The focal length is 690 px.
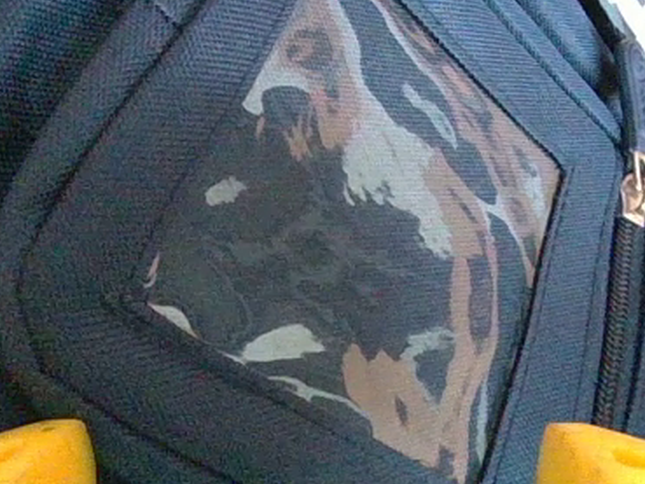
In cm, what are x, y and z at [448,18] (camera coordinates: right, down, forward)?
(2.6, -4.7, 14.3)

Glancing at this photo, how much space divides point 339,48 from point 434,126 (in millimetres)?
26

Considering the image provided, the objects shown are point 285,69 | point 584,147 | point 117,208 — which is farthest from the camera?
point 584,147

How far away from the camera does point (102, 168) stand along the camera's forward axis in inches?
3.70

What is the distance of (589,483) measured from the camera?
0.082m

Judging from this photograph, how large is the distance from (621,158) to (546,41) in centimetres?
3.6

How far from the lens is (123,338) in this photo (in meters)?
0.088

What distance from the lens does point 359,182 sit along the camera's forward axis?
0.115m

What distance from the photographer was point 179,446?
0.096 metres

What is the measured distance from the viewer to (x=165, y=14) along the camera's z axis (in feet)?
0.343

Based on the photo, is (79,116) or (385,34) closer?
(79,116)

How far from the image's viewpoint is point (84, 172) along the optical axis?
9.5 cm

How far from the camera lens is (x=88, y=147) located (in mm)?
101

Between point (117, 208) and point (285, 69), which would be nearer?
point (117, 208)

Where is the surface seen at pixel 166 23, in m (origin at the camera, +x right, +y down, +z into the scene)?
(-0.024, -0.034, 0.105)

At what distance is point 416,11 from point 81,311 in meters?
0.090

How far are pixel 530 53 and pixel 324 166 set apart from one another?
73mm

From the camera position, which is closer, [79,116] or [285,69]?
[79,116]

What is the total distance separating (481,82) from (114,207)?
8.9 centimetres

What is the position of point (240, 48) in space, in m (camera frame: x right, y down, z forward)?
(-0.014, -0.032, 0.112)

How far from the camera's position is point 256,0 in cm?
11.5

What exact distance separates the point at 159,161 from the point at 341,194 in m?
0.032

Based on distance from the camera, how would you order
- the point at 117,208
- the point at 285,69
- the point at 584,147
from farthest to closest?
the point at 584,147 → the point at 285,69 → the point at 117,208
